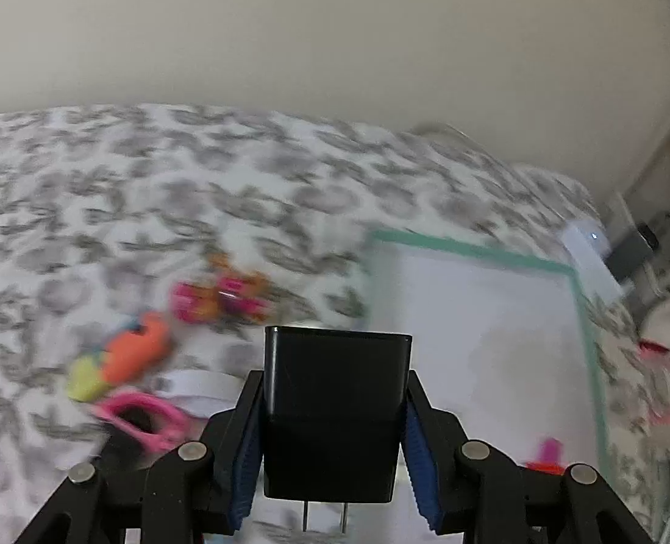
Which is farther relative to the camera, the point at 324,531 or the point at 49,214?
the point at 49,214

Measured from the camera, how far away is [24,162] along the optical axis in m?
0.40

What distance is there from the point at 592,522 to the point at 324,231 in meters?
0.34

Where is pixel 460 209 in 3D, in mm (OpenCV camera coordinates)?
(148, -74, 421)

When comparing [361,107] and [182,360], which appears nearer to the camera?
[182,360]

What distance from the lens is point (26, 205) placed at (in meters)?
0.35

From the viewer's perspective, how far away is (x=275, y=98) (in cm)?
49.6

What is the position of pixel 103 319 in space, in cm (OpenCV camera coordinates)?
(-21.1, 4.2, 29.4)

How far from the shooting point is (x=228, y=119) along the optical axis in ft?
1.54

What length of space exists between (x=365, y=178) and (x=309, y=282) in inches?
6.24

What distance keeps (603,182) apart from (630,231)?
0.26 meters

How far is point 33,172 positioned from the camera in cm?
38.8

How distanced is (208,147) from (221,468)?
1.425 feet

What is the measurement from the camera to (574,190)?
48.8cm

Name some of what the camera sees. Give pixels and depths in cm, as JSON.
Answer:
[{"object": "black charger", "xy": [337, 401], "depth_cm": 9.8}]

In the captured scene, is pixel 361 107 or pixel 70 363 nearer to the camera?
pixel 70 363

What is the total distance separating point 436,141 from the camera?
503 millimetres

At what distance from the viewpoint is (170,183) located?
392 mm
